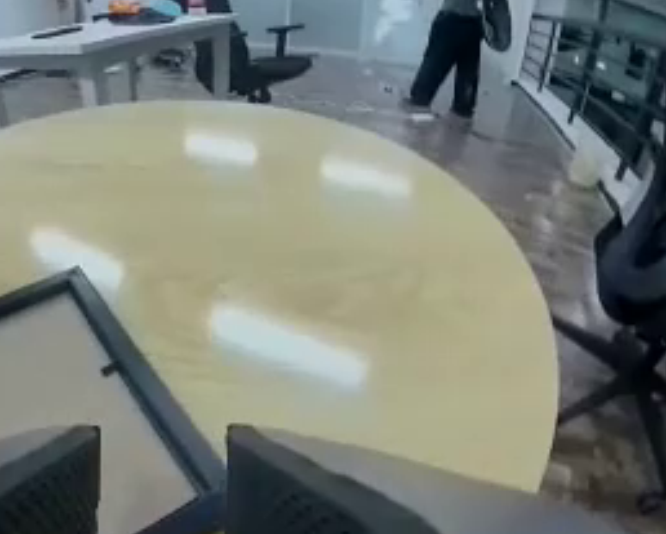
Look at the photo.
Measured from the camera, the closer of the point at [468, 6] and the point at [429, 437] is the point at [429, 437].
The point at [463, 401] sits 20.0 centimetres from the camera.
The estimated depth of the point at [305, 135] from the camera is 44.3 centimetres.
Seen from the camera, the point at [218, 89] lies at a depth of 148.7 centimetres.
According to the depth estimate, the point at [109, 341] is 15.9 centimetres from the camera.
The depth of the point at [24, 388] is 13.0 centimetres.
